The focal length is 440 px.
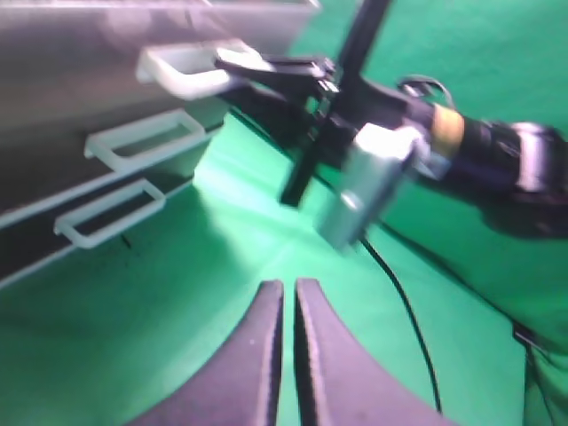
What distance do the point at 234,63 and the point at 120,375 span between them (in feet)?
0.879

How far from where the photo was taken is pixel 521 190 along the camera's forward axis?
31.6 centimetres

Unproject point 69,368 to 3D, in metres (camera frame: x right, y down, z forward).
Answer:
(-0.170, 0.135, 0.349)

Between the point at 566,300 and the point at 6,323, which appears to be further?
the point at 566,300

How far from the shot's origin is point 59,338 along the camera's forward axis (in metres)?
0.361

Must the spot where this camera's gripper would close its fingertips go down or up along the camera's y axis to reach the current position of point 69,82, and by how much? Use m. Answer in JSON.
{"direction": "up", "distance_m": 0.098}

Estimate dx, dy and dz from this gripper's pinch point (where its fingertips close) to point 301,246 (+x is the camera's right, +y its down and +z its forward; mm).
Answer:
(21, 33, 468)

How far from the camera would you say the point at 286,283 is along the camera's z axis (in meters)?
0.529

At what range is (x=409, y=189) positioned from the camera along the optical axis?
26.28 inches

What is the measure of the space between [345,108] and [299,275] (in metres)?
0.292

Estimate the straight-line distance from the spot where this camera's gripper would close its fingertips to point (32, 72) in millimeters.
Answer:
191

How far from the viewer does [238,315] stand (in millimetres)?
462

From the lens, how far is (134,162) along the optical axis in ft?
1.046

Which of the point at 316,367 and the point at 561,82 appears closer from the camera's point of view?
the point at 316,367

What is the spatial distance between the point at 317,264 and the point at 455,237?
0.246 metres

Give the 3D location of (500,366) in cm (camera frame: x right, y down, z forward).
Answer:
(30.9, 23.9, 63.0)

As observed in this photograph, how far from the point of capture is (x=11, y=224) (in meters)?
0.312

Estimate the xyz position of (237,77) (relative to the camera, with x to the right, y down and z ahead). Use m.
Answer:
(-0.032, -0.083, 0.300)

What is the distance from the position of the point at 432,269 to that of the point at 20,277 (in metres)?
0.580

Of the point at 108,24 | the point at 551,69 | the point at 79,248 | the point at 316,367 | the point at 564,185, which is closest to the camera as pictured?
the point at 316,367

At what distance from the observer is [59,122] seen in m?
0.271

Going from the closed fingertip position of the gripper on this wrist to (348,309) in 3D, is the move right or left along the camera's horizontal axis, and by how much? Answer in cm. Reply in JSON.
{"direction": "right", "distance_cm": 7.9}

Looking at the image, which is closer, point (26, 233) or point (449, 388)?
point (26, 233)

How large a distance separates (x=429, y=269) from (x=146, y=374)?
1.601 feet

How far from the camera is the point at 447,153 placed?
12.35 inches

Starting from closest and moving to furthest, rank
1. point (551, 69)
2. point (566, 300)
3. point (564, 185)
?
point (564, 185), point (551, 69), point (566, 300)

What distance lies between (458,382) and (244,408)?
585mm
